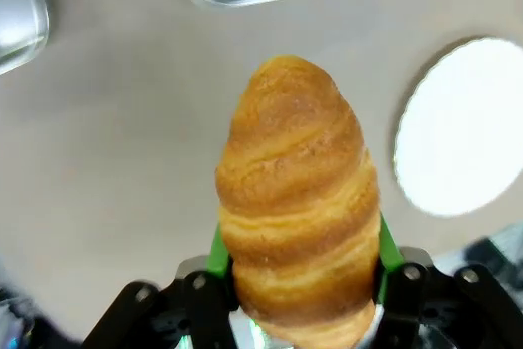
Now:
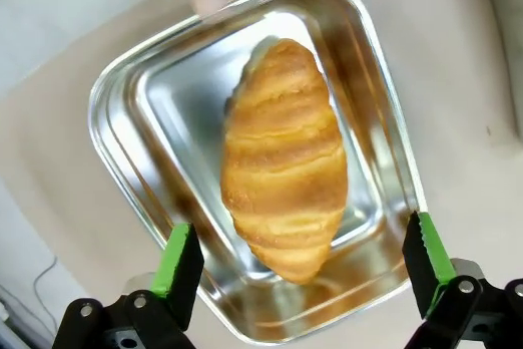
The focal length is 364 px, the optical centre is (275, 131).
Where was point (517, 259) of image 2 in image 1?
hidden
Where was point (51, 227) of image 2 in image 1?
out of view
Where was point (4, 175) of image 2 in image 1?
out of view
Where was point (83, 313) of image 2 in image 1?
on the gripper
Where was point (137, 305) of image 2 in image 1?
on the gripper
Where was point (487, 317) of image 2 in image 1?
on the gripper
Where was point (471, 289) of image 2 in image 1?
on the gripper
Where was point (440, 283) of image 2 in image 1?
on the gripper
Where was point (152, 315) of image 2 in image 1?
on the gripper
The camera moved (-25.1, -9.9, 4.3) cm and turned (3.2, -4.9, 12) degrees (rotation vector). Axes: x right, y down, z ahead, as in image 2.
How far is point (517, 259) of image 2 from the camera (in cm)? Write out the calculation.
Same point in image 1: hidden, so can't triangulate
Depth: about 30.1 cm
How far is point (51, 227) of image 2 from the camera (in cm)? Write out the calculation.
Same point in image 1: out of view, so can't triangulate
Depth: about 20.7 cm
